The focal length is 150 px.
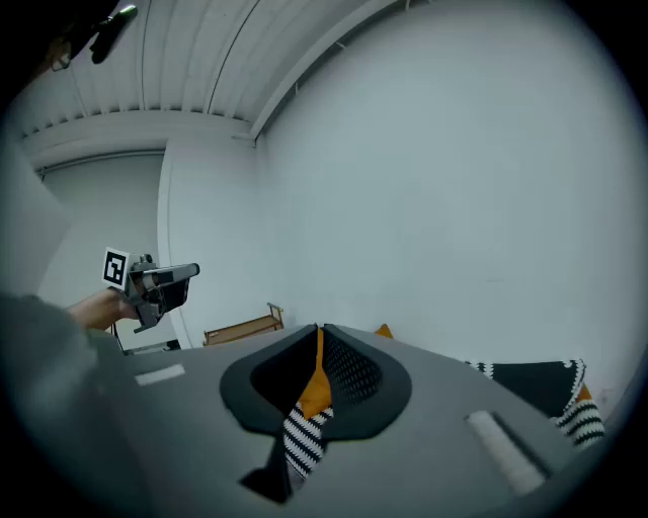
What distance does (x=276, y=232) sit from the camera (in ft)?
4.892

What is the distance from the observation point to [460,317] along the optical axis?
1.614 ft

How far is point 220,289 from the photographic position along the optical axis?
4.091 feet

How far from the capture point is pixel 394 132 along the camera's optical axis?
0.589 metres

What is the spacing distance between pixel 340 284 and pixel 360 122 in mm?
986

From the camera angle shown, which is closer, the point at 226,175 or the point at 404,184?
the point at 404,184

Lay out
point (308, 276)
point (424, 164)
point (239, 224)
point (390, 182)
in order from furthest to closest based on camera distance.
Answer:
point (239, 224) → point (308, 276) → point (390, 182) → point (424, 164)

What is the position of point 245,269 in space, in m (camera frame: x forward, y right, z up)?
(1.424, -0.772, -0.137)

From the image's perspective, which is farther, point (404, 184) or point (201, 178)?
point (201, 178)

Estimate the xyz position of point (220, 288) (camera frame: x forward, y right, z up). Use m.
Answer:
(1.248, -0.952, -0.305)

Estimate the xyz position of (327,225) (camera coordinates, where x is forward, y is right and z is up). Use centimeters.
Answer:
(99.1, 2.6, 20.1)

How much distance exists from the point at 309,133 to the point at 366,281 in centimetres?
117.2

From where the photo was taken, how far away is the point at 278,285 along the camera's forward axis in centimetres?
154.0

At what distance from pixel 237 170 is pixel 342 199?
132.9 cm

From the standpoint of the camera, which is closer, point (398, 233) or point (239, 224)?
point (398, 233)

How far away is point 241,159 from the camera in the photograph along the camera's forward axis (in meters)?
1.450

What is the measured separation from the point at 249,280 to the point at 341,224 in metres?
1.094

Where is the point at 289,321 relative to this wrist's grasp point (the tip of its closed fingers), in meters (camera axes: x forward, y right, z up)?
(1.419, -0.356, -0.637)

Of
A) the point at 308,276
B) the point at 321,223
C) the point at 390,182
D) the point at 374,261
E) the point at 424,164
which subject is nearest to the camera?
the point at 424,164

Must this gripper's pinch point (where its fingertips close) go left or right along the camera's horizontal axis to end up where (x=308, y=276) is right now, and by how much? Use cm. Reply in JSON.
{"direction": "left", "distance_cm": 11.4}

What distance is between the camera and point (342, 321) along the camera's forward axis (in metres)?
0.985

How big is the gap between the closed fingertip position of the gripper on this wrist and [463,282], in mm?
679

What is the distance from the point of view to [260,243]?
155.1cm

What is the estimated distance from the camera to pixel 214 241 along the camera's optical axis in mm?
1250

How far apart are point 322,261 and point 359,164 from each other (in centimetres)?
65.6

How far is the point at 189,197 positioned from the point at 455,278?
1.970 metres

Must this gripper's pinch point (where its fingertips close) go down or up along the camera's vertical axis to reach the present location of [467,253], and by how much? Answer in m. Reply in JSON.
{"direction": "up", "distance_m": 0.062}
